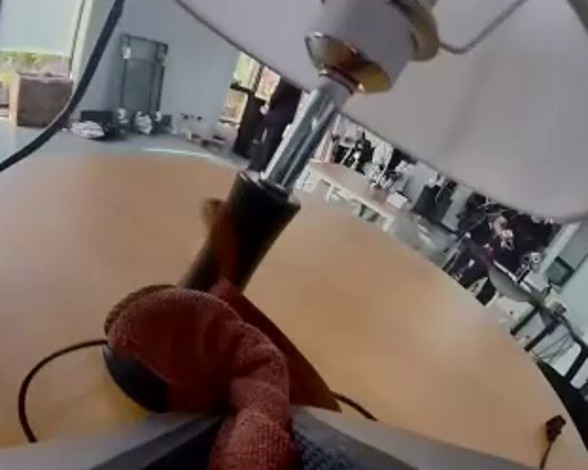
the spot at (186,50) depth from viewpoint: 329.4 cm.
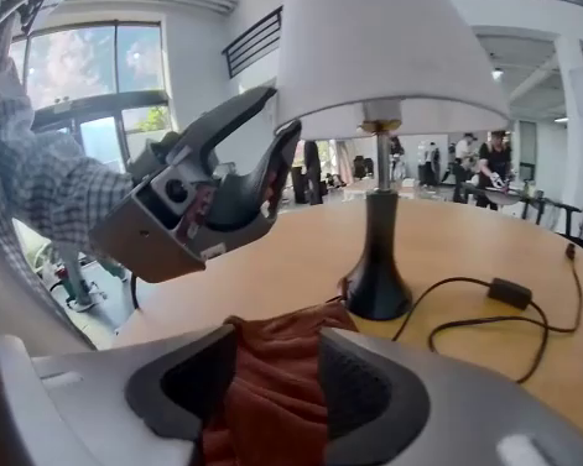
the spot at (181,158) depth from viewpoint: 14.0 cm.
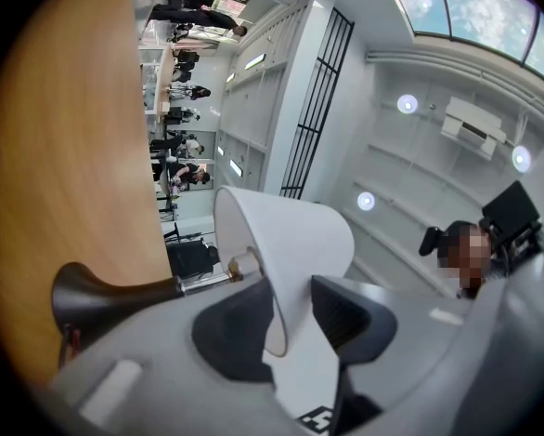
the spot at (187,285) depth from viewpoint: 13.3 cm.
